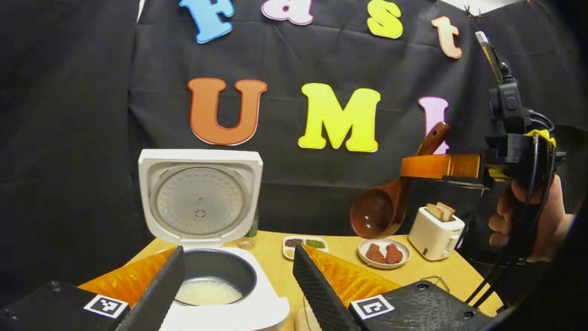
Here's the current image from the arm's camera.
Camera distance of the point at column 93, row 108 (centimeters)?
58.8cm.

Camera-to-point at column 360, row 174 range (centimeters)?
93.9cm.

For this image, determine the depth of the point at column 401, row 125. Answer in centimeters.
91.7cm.

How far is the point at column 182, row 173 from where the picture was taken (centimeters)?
37.4cm.

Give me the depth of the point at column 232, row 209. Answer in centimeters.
45.0cm.

